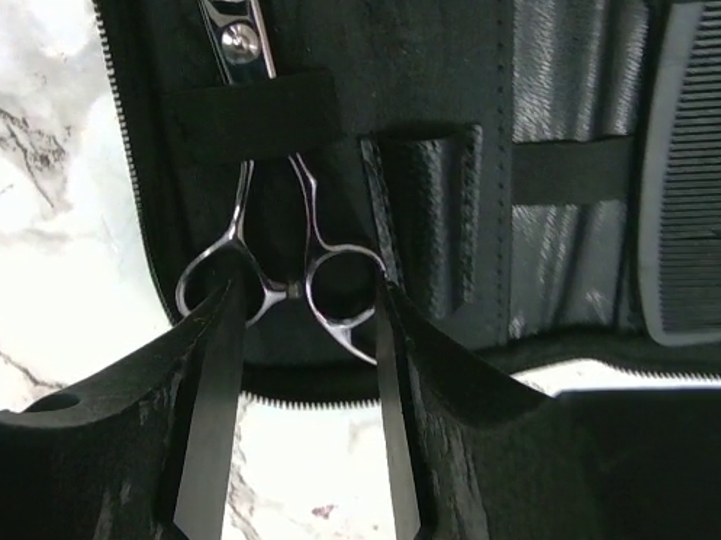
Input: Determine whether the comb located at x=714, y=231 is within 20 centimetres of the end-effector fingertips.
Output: Yes
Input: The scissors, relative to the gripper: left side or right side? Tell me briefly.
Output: Left, as far as I can tell.
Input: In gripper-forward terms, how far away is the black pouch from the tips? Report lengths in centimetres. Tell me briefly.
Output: The black pouch is 3.8 centimetres ahead.
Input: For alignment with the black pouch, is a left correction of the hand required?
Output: No
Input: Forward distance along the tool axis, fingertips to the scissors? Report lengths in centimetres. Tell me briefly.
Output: 3.2 centimetres in the pointing direction.
